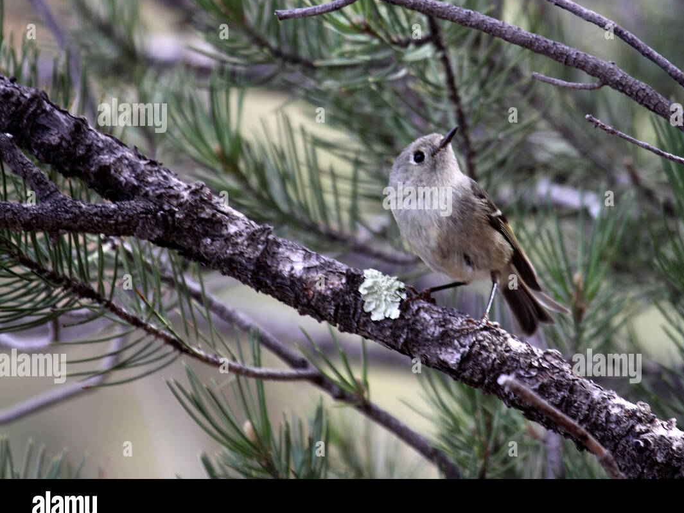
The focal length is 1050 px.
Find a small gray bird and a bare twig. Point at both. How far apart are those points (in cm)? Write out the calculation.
Small gray bird: at (462, 230), depth ≈ 51.0 cm
Bare twig: at (447, 70), depth ≈ 46.3 cm
Offset in the image plane ≈ 7.1 cm
Depth offset = 51.0 − 46.3 = 4.7 cm
Total distance = √(offset in the image plane² + depth offset²) = √(7.1² + 4.7²) = 8.5 cm
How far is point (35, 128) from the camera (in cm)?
34.7
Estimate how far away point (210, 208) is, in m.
0.355
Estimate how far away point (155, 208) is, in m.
0.347
